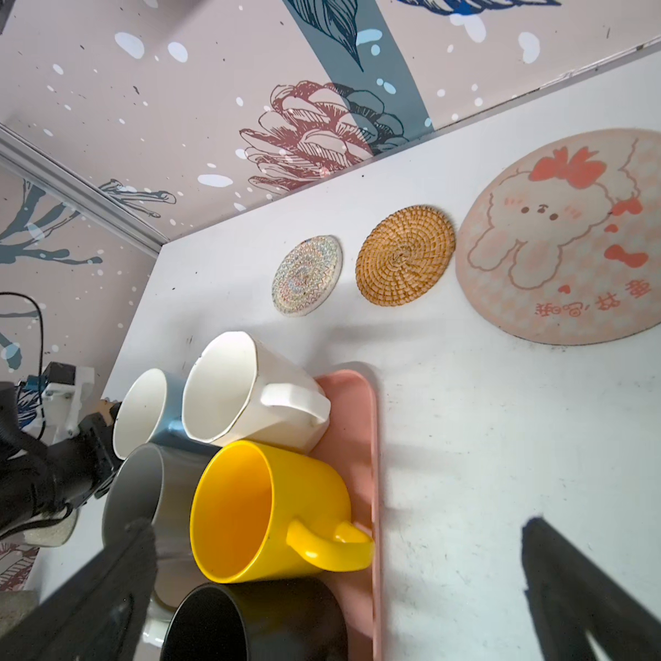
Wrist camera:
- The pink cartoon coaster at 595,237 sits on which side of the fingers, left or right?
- right
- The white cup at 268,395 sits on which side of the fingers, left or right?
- left
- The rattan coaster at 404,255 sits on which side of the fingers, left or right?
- right
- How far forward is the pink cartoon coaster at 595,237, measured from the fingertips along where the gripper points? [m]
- around 0.208 metres
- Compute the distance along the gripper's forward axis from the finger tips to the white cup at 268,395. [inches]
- around 5.9 inches
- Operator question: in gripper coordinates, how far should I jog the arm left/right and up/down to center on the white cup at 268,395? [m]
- 0.046 metres left and 0.070 metres down
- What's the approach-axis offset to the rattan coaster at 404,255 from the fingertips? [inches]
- around 11.8 inches
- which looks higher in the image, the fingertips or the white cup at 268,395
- the white cup at 268,395
